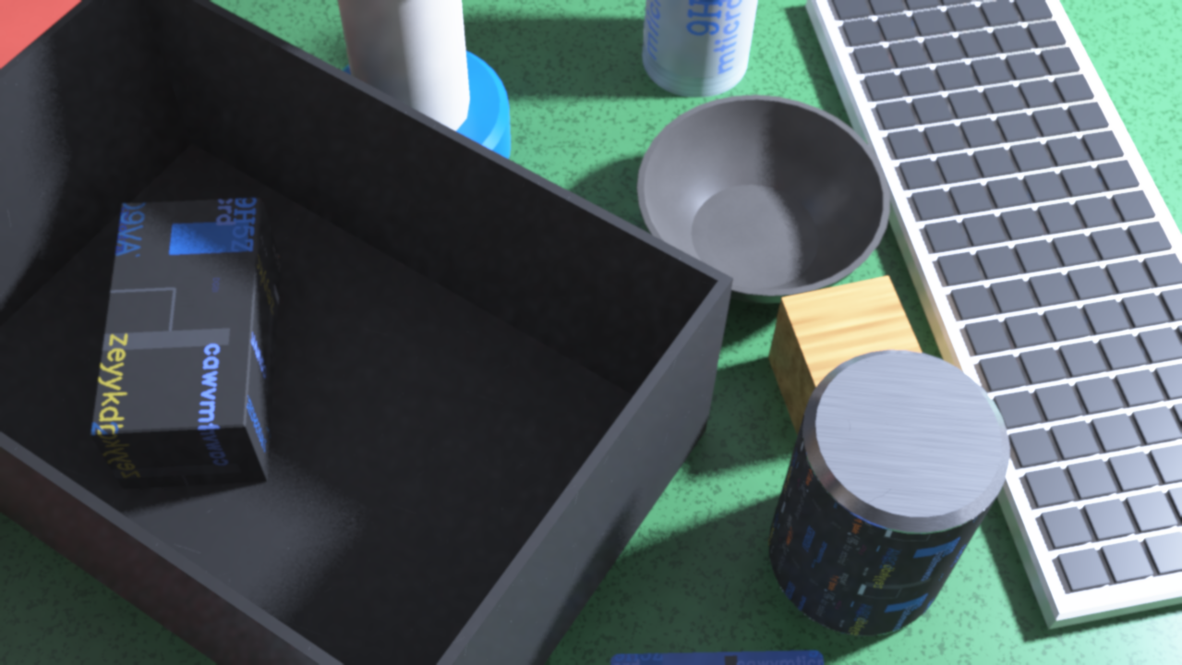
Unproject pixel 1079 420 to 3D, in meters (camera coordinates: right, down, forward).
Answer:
(0.212, 0.038, 0.615)

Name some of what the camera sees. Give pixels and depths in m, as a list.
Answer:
- bowl [765, 194]: 0.694 m
- keyboard [1035, 275]: 0.655 m

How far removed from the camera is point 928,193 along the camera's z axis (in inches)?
26.76

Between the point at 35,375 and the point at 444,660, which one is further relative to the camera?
the point at 35,375

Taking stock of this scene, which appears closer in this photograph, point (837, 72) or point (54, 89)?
point (54, 89)

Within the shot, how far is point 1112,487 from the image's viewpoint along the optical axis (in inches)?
23.54

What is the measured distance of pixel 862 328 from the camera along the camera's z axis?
601 mm

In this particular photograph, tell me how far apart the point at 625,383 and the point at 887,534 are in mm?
170

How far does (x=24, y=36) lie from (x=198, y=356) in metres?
0.267

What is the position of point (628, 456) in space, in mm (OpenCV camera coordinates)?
(14, 46, 520)

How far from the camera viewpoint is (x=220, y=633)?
50.9cm

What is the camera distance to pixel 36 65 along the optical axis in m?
0.587

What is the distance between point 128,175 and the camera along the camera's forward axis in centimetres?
67.5

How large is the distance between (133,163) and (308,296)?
0.354 ft

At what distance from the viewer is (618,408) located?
630 mm

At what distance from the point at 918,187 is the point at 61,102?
1.293 ft

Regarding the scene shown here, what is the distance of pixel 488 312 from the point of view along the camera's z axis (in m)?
0.656

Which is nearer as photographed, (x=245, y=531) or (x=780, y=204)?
(x=245, y=531)
